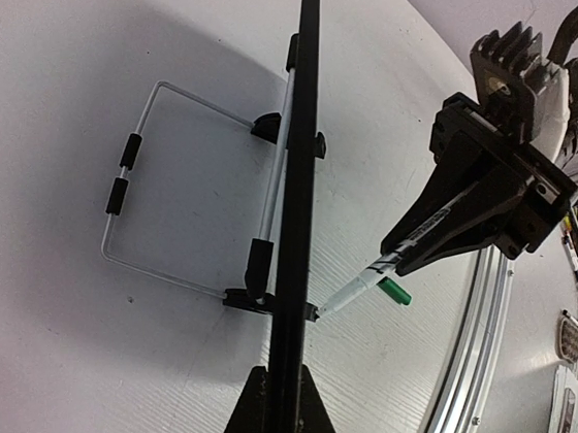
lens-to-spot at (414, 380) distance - 33.6 centimeters.
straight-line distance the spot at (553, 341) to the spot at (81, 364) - 79.8 centimeters.
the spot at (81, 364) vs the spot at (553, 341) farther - The spot at (553, 341).
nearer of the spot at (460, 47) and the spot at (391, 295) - The spot at (391, 295).
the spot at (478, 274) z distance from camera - 44.5 centimeters.
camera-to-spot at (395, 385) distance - 32.2 centimeters.
